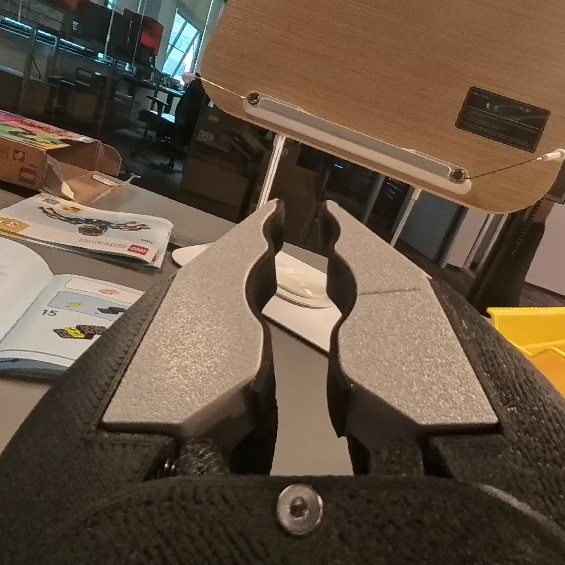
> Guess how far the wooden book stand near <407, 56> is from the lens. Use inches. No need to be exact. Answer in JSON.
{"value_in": 13}
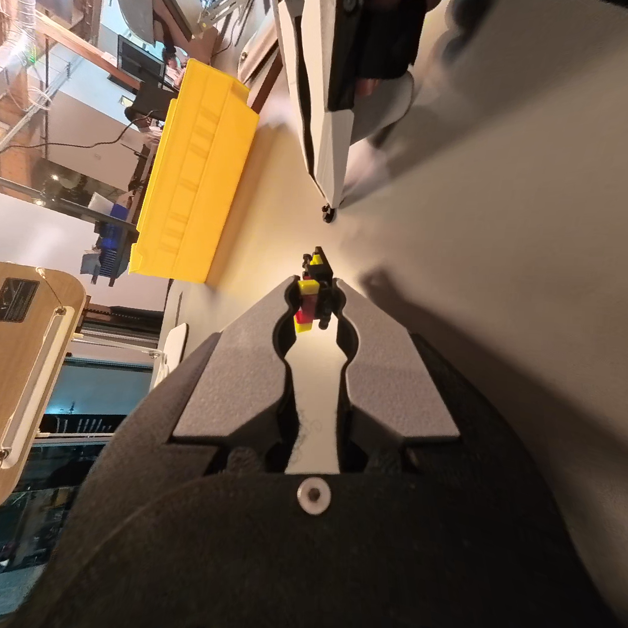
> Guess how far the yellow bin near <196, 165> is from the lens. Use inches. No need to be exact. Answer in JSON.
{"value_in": 15}
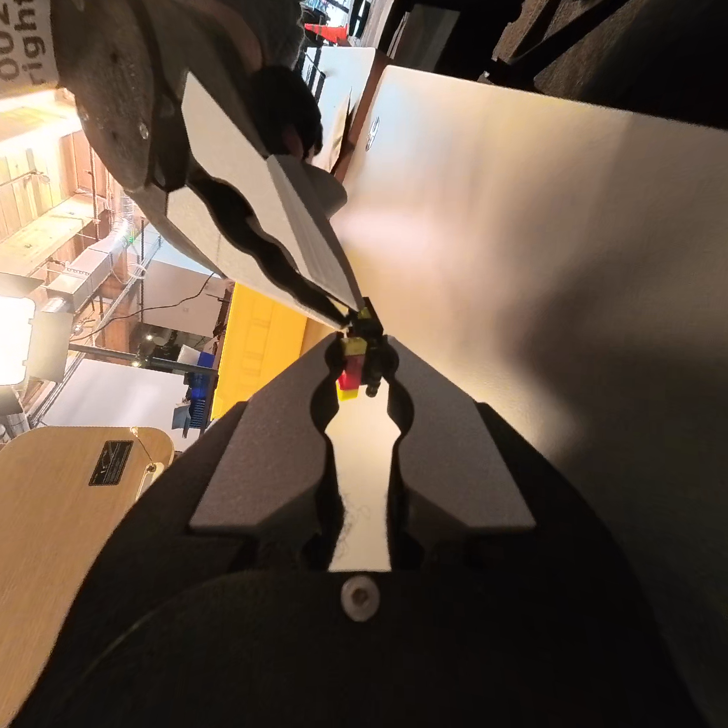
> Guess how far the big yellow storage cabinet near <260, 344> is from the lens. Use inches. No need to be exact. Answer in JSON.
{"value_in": 18}
